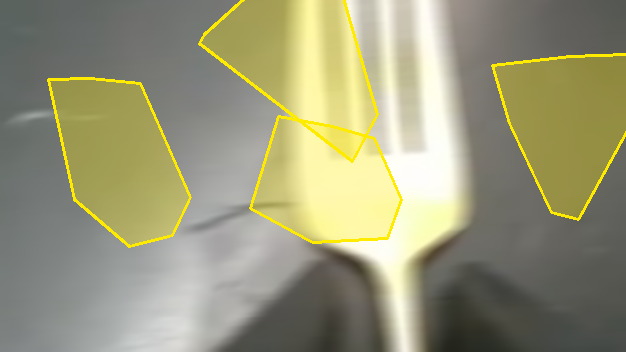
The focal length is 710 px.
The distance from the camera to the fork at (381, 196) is 9.1 cm.
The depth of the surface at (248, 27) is 10.1 cm.
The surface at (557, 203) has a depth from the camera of 9.2 cm.
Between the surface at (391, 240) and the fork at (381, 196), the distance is 0.6 cm.
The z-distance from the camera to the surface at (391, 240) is 8.9 cm.
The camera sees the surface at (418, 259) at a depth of 8.8 cm.
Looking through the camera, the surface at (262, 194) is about 9.3 cm away.
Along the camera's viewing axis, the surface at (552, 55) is 9.8 cm out.
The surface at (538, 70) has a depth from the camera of 9.8 cm.
